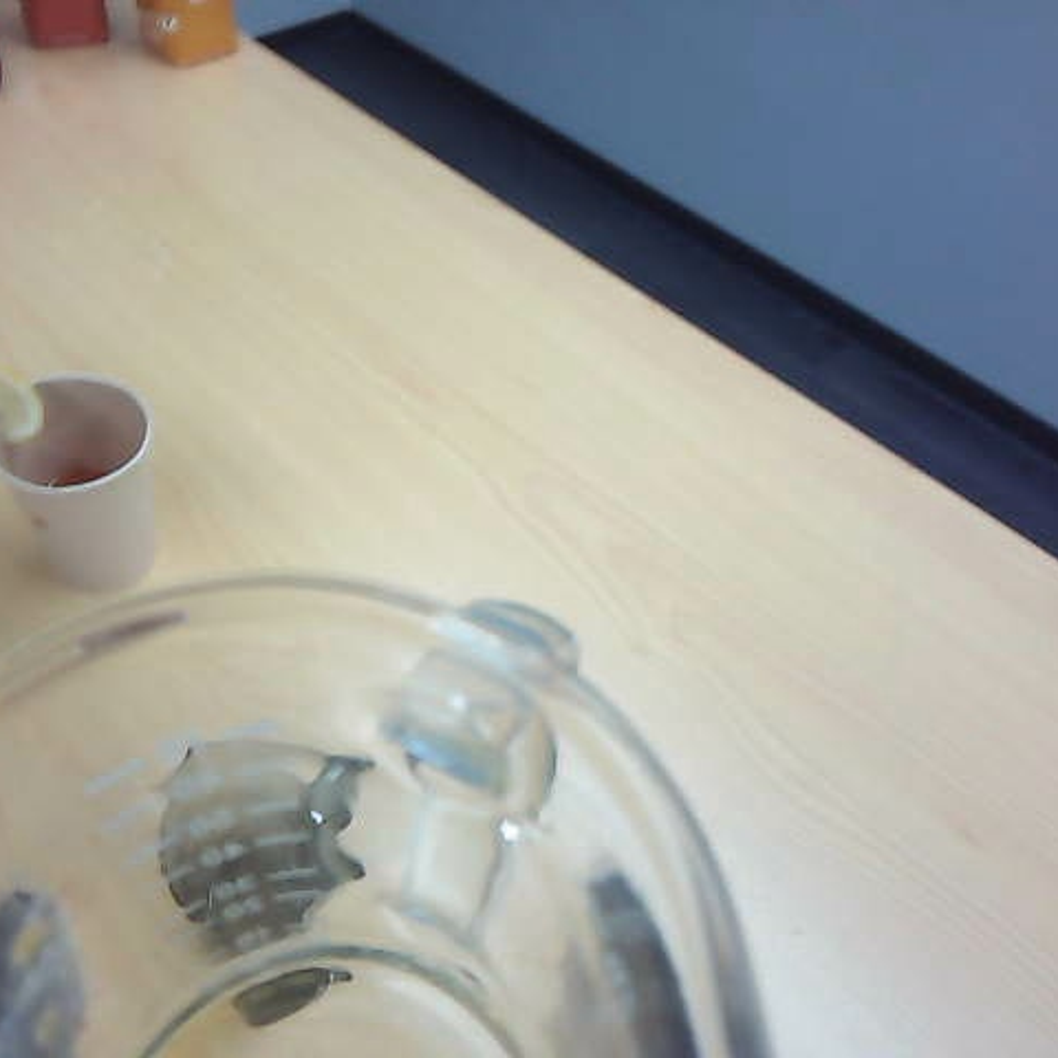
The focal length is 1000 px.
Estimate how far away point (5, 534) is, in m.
0.535
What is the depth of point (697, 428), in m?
0.621
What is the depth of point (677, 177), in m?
2.039
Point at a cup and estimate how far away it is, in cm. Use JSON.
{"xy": [100, 435], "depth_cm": 50.3}
